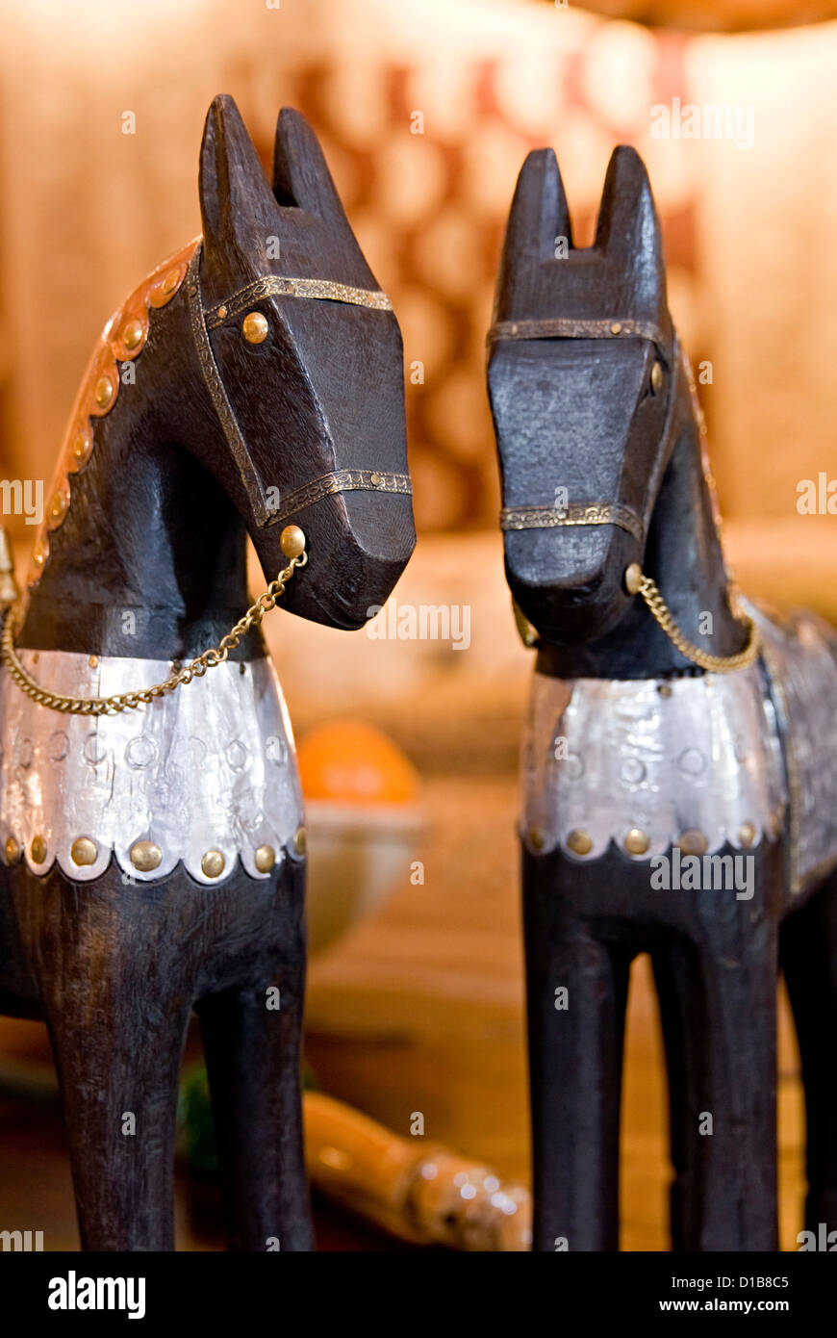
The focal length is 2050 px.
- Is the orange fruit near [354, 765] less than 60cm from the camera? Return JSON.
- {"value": false}
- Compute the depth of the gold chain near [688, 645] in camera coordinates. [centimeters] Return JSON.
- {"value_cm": 56.0}
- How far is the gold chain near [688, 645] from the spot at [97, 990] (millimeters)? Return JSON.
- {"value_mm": 185}
